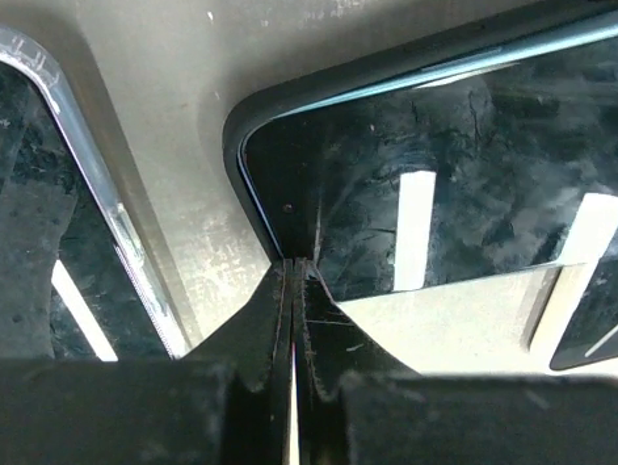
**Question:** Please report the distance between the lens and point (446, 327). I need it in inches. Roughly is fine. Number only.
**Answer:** 8

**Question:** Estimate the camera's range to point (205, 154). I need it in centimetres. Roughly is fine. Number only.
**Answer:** 13

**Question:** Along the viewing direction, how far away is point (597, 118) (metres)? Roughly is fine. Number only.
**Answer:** 0.12

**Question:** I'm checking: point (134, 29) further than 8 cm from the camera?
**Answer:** Yes

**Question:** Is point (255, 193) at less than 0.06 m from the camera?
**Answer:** No

